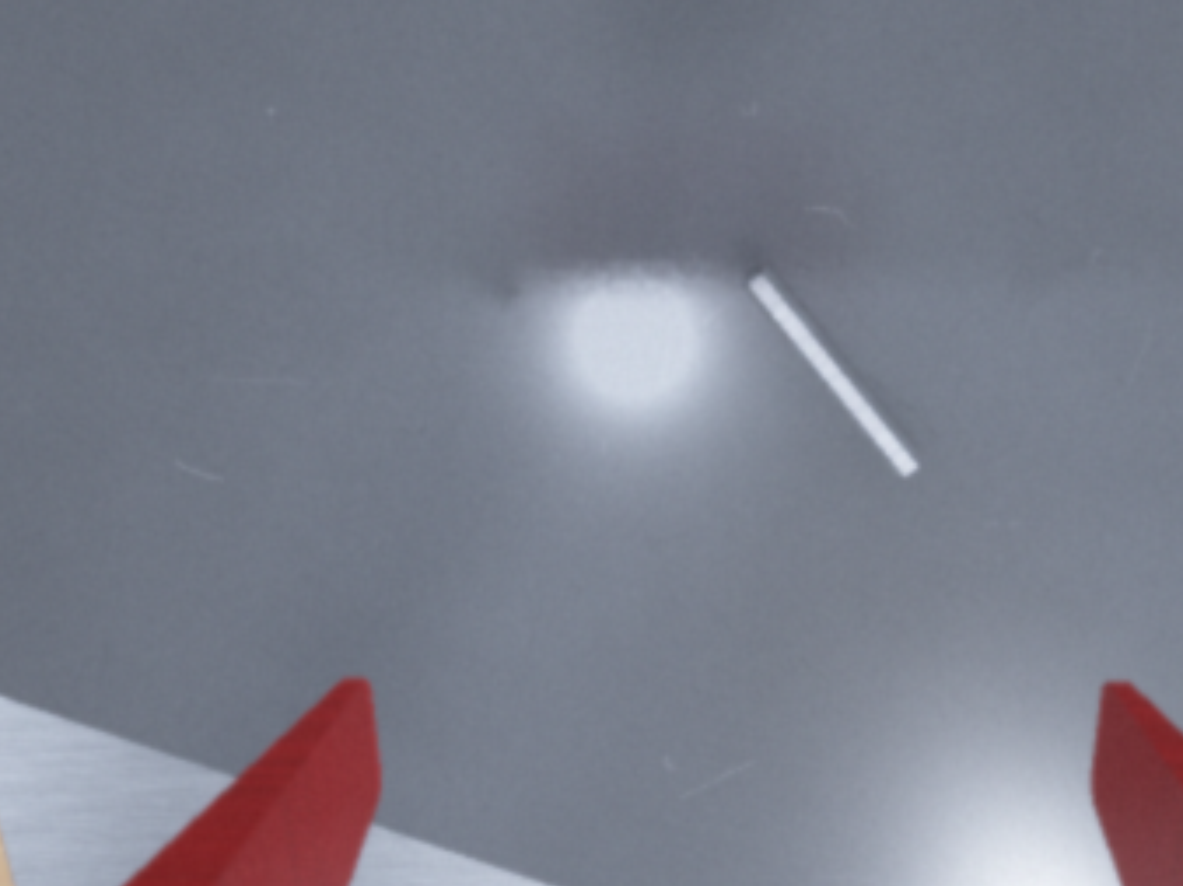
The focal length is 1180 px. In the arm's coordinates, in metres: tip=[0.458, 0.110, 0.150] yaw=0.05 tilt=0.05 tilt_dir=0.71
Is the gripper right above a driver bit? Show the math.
Driver bit: at (831, 372)
Going straight down, the gripper lands at: (716, 414)
Gap right in the image ≈ 0.020 m
Gap up in the image ≈ 0.009 m
Image right, in the arm's axes = (cos(yaw), sin(yaw)) = (cos(0.05), sin(0.05)) = (0.999, 0.050)
Image up, in the arm's axes = (-sin(yaw), cos(yaw)) = (-0.050, 0.999)
Move = gap right · image right + gap up · image up = 0.020 · (0.999, 0.050) + 0.009 · (-0.050, 0.999) = (0.020, 0.010) m
Target = tip + move = (0.458, 0.110) + (0.020, 0.010) = (0.478, 0.120) m
Length of the move = √(0.020² + 0.010²) = 0.022 m
Lined up (within 0.02 m)? 0.022 ≥ 0.02, so no
